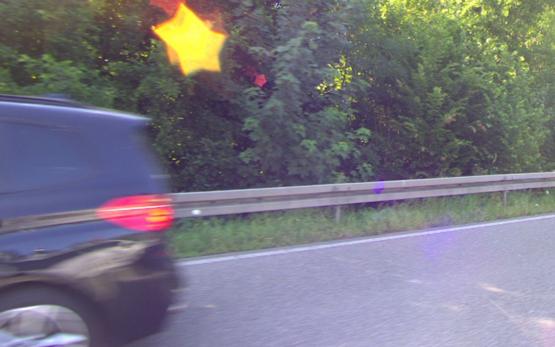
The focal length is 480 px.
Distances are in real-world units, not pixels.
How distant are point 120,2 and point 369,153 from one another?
5.97m

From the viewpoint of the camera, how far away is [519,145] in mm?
10553

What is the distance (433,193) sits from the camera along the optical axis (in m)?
8.41

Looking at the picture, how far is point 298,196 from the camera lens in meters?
6.87

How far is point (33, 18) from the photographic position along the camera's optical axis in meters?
7.48

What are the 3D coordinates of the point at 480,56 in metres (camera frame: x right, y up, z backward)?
(5.00, 2.76, -11.27)

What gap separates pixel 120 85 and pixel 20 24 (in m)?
1.81

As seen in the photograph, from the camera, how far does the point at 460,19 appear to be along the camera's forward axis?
1087 cm

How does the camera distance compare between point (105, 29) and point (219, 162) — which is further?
point (105, 29)

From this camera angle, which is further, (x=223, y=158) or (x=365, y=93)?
(x=365, y=93)

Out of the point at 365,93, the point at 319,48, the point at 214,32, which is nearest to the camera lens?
the point at 319,48

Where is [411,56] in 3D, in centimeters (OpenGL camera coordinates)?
(343, 286, -1183)

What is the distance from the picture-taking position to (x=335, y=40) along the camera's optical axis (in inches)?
335

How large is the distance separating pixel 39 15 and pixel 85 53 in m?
0.83

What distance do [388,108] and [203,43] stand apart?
18.5 ft

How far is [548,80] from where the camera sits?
15.1m

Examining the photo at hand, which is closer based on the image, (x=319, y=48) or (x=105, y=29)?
(x=319, y=48)

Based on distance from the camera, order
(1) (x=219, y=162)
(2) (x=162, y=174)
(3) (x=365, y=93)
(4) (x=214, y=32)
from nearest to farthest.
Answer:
(2) (x=162, y=174) → (1) (x=219, y=162) → (4) (x=214, y=32) → (3) (x=365, y=93)

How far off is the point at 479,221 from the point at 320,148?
300 centimetres

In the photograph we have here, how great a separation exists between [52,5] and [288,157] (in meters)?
4.29

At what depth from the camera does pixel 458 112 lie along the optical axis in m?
10.6

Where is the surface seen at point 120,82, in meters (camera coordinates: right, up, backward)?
(-2.83, 1.60, -8.88)

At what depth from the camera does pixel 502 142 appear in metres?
10.9
